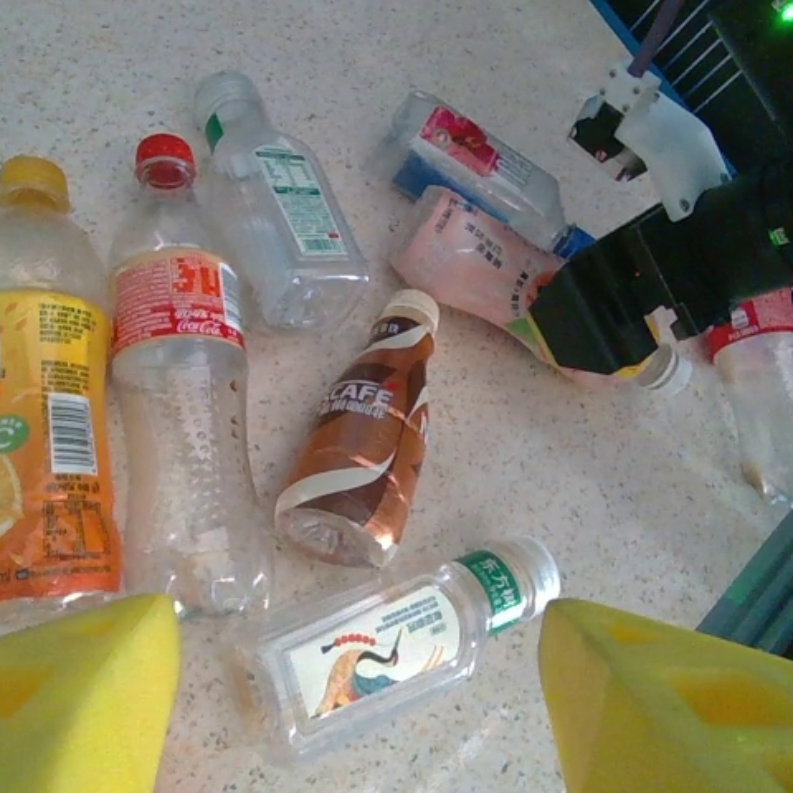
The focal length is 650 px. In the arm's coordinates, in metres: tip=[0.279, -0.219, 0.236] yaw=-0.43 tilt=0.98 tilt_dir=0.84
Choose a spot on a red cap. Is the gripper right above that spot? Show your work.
Red cap: at (159, 149)
Going straight down, the gripper lands at: (156, 673)
Error right in the image ≈ -0.039 m
Error up in the image ≈ 0.245 m
Image right, in the arm's axes = (cos(yaw), sin(yaw)) = (cos(-0.43), sin(-0.43)) = (0.909, -0.417)
Image up, in the arm's axes = (-sin(yaw), cos(yaw)) = (0.417, 0.909)
Move = error right · image right + error up · image up = -0.039 · (0.909, -0.417) + 0.245 · (0.417, 0.909) = (0.067, 0.239) m
New position = tip + move = (0.279, -0.219) + (0.067, 0.239) = (0.346, 0.020) m
Distance to move = √(0.067² + 0.239²) = 0.248 m
Lined up (within 0.02 m)? 0.248 ≥ 0.02, so no
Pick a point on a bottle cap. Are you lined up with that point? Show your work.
Bottle cap: at (23, 174)
Going straight down, the gripper lands at: (156, 673)
Error right in the image ≈ -0.095 m
Error up in the image ≈ 0.207 m
Image right, in the arm's axes = (cos(yaw), sin(yaw)) = (cos(-0.43), sin(-0.43)) = (0.909, -0.417)
Image up, in the arm's axes = (-sin(yaw), cos(yaw)) = (0.417, 0.909)
Move = error right · image right + error up · image up = -0.095 · (0.909, -0.417) + 0.207 · (0.417, 0.909) = (0.000, 0.228) m
New position = tip + move = (0.279, -0.219) + (0.000, 0.228) = (0.279, 0.009) m
Distance to move = √(0.000² + 0.228²) = 0.228 m
Lined up (within 0.02 m)? 0.228 ≥ 0.02, so no
